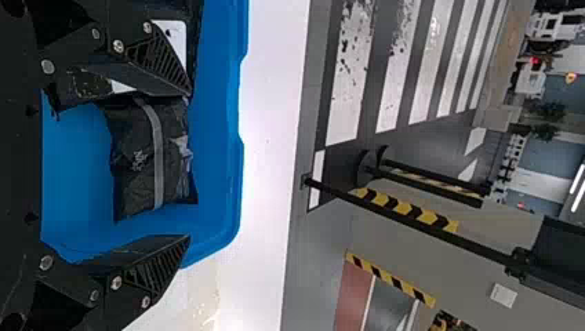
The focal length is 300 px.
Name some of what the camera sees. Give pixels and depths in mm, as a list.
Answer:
- black packet (151, 159): 268 mm

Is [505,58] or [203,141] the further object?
[505,58]

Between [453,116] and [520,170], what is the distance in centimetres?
911.3

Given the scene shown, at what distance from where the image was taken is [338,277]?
110.34 inches

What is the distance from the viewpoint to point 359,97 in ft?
7.014

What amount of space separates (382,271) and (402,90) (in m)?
1.603

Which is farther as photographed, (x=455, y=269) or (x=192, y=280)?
(x=455, y=269)

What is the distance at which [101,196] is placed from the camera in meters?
0.285

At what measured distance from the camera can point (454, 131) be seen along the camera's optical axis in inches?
185.09

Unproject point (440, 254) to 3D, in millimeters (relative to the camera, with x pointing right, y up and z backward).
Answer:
(1089, -664, -2183)

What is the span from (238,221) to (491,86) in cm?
685.5

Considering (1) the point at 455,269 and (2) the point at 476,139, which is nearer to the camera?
(1) the point at 455,269

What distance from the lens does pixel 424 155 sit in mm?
3812

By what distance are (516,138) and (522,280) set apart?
12.364 metres

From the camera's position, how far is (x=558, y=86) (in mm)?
9939

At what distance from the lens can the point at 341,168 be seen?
2.251 m

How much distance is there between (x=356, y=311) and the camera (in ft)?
11.456

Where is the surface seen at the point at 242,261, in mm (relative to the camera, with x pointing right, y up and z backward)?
(-81, -156, -478)
